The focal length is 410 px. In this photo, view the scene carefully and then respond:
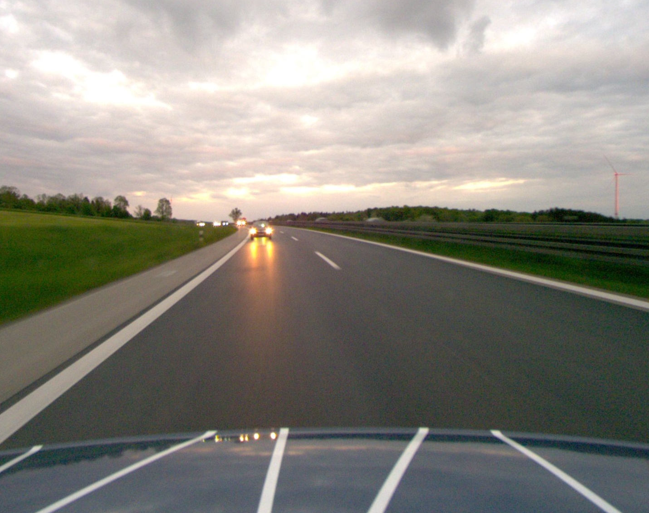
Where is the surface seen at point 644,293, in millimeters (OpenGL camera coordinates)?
(5723, -623, -8184)

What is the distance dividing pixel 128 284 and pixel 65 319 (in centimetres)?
394

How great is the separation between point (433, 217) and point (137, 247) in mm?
56886

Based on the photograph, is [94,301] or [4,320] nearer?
[4,320]

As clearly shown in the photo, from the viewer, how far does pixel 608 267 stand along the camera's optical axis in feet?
28.8

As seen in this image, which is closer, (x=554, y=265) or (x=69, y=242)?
(x=554, y=265)

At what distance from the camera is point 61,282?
29.5 feet

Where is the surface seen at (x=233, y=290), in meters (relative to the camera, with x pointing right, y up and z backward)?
(-2.26, -0.80, -9.84)

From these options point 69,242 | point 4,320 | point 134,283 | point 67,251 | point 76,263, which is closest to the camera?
point 4,320

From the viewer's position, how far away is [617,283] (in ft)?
29.8

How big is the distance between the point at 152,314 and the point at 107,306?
1385 mm

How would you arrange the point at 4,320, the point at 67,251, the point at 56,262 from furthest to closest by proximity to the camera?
1. the point at 67,251
2. the point at 56,262
3. the point at 4,320

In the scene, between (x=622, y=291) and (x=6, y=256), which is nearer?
(x=622, y=291)

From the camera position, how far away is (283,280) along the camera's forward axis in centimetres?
1110

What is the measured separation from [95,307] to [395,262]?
32.9ft

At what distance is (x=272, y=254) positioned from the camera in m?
19.2

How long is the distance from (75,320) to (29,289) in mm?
1744

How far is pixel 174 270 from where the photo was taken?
1372 cm

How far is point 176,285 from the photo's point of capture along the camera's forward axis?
10.7 meters

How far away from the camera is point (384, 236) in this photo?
88.4 feet

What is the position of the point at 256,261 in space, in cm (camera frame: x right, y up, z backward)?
(-278, -17, -1604)

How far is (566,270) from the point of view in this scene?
10.9 metres

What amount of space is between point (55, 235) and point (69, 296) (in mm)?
9043
